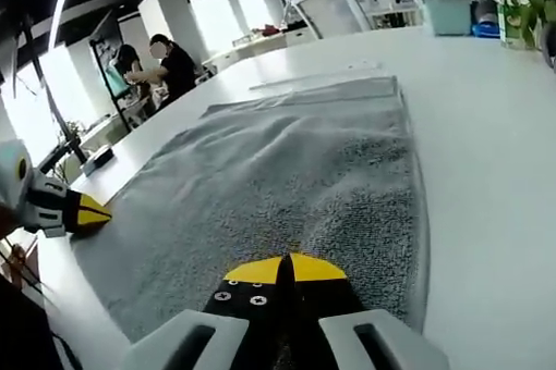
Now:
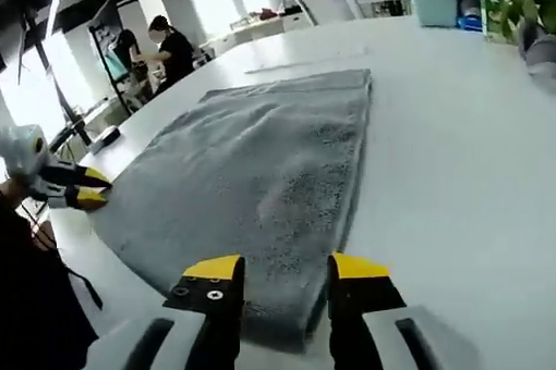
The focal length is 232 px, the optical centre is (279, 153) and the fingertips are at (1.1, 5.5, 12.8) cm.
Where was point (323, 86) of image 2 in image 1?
[346, 96]
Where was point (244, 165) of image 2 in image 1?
[262, 192]
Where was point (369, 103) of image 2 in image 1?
[406, 113]
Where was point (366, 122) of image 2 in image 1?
[411, 134]
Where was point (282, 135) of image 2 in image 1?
[309, 154]
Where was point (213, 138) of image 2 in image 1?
[219, 160]
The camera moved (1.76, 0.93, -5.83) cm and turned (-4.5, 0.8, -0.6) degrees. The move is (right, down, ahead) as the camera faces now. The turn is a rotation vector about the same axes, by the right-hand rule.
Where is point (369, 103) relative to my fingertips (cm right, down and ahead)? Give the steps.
Match in image 1: (406, 113)
Lens distortion: too large to triangulate
Estimated depth ~ 26.1 cm
Right of the camera ~ 10.9 cm
Down from the camera ~ -6.1 cm
From the fingertips = (right, down, depth) - fingertips = (10.9, -6.1, 26.1) - (1.1, 5.5, 12.8) = (9.8, -11.6, 13.3) cm
Between the fingers? no
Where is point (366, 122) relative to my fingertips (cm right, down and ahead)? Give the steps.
Match in image 1: (411, 134)
Lens distortion: too large to triangulate
Estimated depth ~ 23.3 cm
Right of the camera ~ 9.4 cm
Down from the camera ~ -3.4 cm
From the fingertips = (right, down, depth) - fingertips = (9.4, -3.4, 23.3) - (1.1, 5.5, 12.8) = (8.3, -8.9, 10.5) cm
Between the fingers? no
